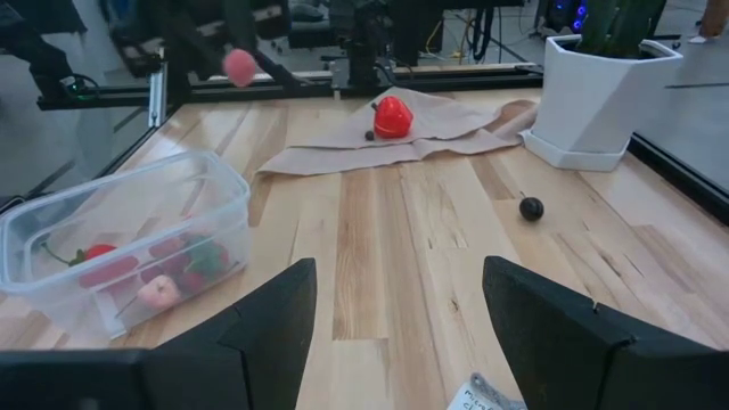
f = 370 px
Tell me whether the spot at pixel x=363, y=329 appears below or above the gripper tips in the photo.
below

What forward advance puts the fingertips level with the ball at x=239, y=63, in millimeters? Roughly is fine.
278 mm

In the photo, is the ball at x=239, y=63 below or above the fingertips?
above

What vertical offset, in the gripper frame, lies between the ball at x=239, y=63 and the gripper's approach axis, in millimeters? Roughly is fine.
up by 62 mm

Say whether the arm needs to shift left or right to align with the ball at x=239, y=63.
left

